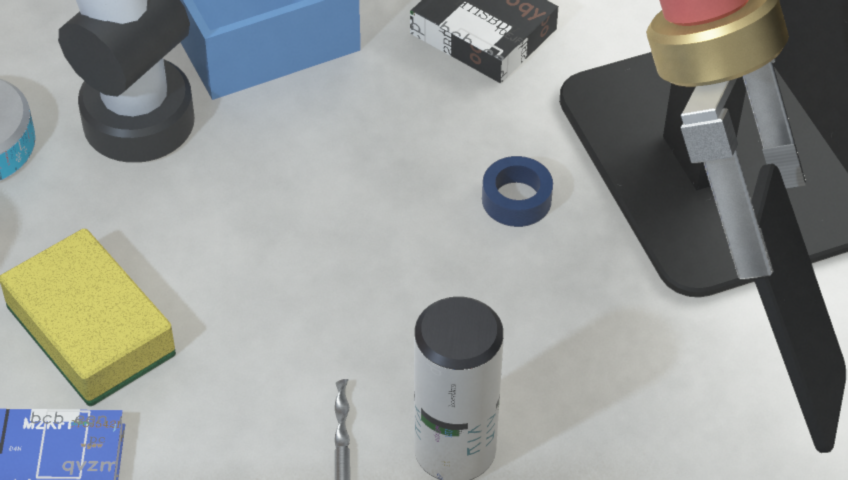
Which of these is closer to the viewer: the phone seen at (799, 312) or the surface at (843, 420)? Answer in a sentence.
In the comparison between the phone seen at (799, 312) and the surface at (843, 420), the closer to the camera is the phone seen at (799, 312).

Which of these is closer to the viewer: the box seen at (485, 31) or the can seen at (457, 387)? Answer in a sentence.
In the comparison between the box seen at (485, 31) and the can seen at (457, 387), the closer to the camera is the can.

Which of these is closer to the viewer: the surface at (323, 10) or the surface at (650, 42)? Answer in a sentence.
In the comparison between the surface at (323, 10) and the surface at (650, 42), the closer to the camera is the surface at (650, 42).

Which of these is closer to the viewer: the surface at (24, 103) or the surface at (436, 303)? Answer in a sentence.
In the comparison between the surface at (24, 103) and the surface at (436, 303), the closer to the camera is the surface at (436, 303).

